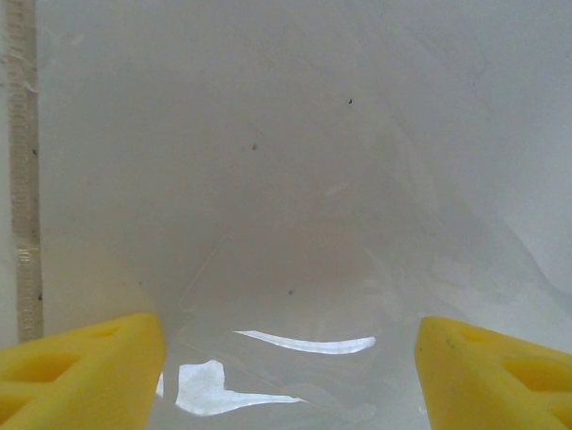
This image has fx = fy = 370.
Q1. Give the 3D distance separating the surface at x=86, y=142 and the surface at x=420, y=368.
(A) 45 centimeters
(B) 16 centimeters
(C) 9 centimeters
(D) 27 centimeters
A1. C

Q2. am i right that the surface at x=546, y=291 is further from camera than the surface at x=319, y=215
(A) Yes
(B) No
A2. A

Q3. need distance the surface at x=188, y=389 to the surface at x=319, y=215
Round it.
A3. 6 centimeters

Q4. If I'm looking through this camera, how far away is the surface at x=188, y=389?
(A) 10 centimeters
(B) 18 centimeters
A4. A

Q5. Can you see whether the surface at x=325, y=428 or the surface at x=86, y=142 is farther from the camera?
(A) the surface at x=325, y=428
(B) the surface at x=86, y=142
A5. A

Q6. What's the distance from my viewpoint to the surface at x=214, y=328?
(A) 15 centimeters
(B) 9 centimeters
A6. B

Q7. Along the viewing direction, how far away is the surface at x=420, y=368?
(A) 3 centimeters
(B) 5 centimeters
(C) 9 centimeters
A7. C

